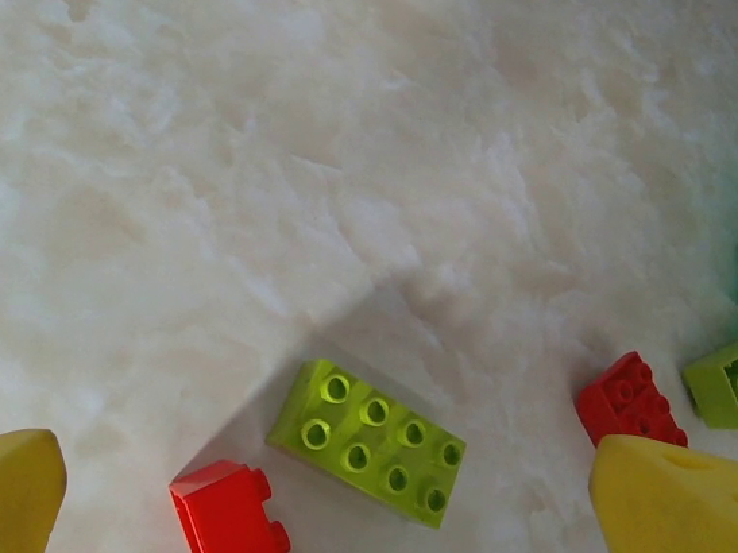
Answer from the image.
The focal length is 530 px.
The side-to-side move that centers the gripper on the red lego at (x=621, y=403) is 12 cm right.
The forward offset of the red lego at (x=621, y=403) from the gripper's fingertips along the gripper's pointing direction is 11 cm.
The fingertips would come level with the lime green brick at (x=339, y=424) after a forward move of 6 cm.
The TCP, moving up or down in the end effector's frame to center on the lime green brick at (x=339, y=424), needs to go 5 cm down.
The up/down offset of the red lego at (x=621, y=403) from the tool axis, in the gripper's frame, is 8 cm down.
